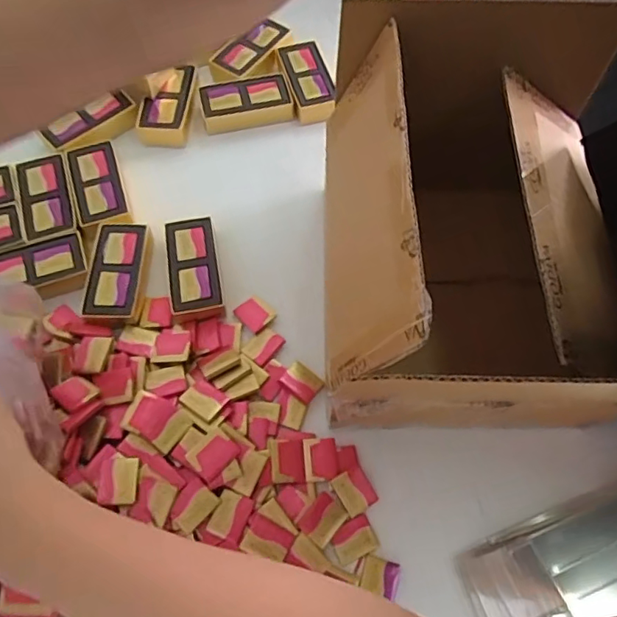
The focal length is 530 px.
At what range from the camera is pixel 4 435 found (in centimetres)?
25.2

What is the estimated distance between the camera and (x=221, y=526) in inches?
18.47

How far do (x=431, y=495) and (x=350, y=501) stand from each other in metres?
0.082

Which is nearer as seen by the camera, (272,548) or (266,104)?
(272,548)

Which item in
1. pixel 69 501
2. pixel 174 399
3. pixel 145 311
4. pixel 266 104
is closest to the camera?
pixel 69 501

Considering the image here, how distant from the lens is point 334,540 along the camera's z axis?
0.481 meters

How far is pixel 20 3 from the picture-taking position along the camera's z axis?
0.634 feet

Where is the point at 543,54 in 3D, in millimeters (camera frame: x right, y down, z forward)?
(221, -239, 498)

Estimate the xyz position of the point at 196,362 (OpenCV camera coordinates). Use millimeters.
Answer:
(-116, 56, 546)

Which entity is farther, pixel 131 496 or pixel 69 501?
pixel 131 496

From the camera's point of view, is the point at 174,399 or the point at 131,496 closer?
the point at 131,496

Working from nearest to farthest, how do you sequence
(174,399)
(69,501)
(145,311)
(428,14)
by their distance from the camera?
(69,501)
(428,14)
(174,399)
(145,311)

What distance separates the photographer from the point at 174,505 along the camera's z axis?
464 millimetres

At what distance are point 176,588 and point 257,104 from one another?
0.580 m

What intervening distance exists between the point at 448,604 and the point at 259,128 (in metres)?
0.571

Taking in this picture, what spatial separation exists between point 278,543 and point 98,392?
0.700 ft

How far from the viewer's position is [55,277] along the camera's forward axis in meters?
0.565

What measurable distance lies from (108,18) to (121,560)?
0.772ft

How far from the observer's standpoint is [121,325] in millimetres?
557

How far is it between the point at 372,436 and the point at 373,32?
375 millimetres

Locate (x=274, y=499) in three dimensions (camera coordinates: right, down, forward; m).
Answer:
(-0.032, 0.176, 0.488)

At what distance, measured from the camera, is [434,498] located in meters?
0.512

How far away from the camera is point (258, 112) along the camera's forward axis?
671 mm
